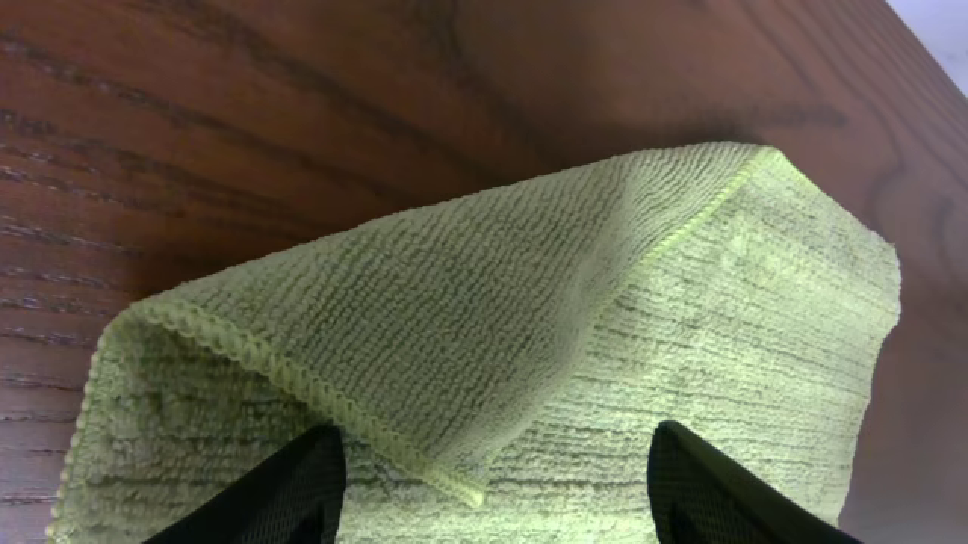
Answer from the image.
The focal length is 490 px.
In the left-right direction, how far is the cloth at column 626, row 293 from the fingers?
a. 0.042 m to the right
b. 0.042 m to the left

a

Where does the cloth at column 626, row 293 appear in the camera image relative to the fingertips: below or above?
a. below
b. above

b

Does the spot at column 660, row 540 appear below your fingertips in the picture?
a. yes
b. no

a

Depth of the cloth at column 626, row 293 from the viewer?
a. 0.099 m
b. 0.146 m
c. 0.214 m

b

